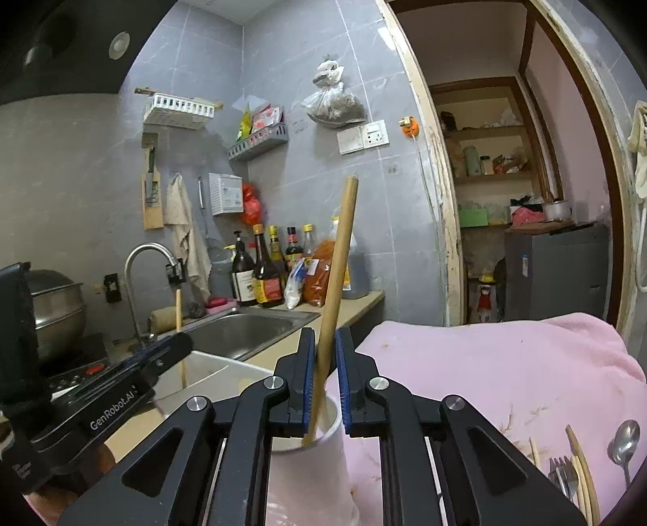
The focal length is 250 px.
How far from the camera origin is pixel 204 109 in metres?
0.679

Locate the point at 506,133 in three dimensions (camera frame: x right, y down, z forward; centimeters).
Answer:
(148.7, -109.7, 134.9)

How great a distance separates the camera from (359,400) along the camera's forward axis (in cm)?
7.3

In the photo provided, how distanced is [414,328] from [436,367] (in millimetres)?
138

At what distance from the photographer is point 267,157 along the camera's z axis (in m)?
0.949

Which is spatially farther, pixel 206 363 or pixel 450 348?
pixel 450 348

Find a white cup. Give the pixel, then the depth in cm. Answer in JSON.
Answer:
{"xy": [323, 457], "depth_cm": 8.6}

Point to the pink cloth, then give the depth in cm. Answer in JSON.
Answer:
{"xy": [505, 364], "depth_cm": 25.6}

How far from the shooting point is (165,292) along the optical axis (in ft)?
2.301

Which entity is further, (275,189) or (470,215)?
(470,215)

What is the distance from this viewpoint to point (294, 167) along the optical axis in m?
0.886

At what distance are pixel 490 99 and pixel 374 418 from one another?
2398mm

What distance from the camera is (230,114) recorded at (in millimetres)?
914

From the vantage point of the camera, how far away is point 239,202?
2.943ft

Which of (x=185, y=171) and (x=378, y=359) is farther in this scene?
(x=185, y=171)

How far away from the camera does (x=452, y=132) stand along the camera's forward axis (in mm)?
1557

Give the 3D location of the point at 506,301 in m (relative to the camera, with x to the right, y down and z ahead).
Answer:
(1.126, 0.188, 1.190)

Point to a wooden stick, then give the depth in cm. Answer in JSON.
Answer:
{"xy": [344, 242], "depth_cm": 13.3}

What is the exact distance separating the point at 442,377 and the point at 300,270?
21.88 inches
